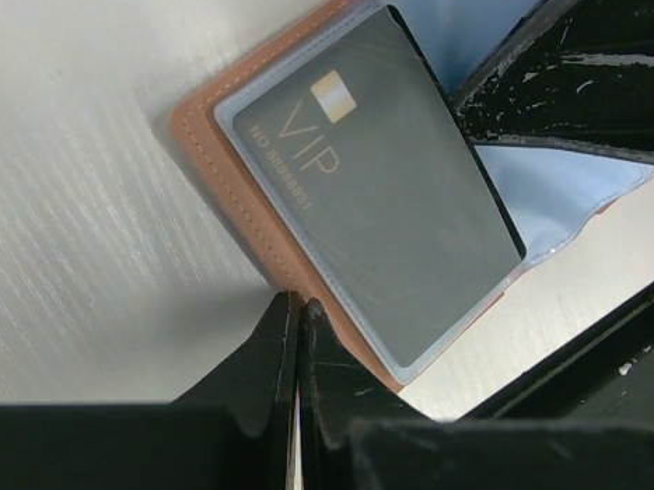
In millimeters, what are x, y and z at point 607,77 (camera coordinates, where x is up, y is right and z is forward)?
(38, 64, 128)

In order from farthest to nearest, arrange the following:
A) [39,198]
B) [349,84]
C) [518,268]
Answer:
[518,268] > [349,84] > [39,198]

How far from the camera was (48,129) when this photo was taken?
0.399 ft

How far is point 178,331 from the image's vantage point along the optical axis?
0.140m

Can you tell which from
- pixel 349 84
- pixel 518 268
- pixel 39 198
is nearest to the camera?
pixel 39 198

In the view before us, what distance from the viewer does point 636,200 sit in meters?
0.204

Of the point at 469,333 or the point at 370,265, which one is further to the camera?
the point at 469,333

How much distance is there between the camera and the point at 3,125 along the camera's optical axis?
118 millimetres

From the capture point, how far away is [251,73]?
13.5 centimetres

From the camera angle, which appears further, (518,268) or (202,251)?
(518,268)

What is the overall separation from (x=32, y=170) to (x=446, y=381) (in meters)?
0.135

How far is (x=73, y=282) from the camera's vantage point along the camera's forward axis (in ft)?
0.419

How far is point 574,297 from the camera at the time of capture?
19.7 centimetres

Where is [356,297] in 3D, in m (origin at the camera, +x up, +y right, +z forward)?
(-0.014, 0.008, 0.150)

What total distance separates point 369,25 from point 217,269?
0.247 feet

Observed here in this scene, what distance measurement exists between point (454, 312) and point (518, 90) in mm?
65

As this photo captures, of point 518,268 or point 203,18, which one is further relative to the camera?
point 518,268

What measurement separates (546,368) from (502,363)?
21 mm

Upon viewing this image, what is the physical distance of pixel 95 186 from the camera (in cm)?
12.7

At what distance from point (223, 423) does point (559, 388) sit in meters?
0.191

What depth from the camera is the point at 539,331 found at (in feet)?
0.631

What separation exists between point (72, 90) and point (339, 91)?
0.214 feet

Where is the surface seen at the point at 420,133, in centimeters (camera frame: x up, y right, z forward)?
(3.1, 2.6, 15.3)
